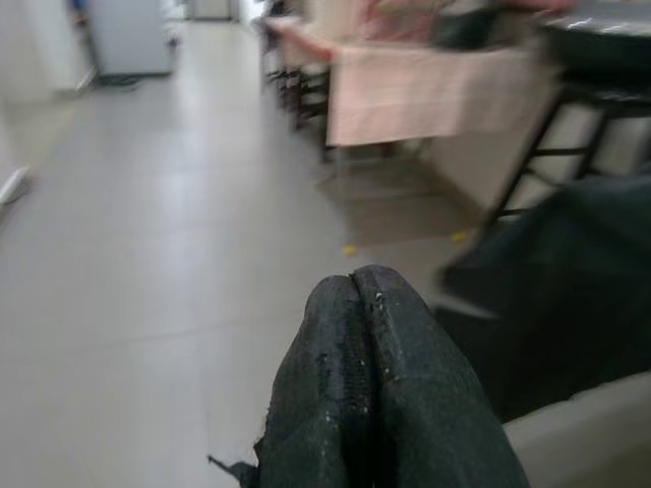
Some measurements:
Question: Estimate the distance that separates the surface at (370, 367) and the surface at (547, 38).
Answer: 1022 mm.

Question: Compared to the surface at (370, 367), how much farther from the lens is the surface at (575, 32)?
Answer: 743 mm.

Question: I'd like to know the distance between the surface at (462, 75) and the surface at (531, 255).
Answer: 748 mm.

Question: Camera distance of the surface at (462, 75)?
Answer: 978 mm.

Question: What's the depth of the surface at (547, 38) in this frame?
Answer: 862 mm.

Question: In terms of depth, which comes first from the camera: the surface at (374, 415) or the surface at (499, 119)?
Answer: The surface at (374, 415).

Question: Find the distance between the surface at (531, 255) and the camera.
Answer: 368 mm.

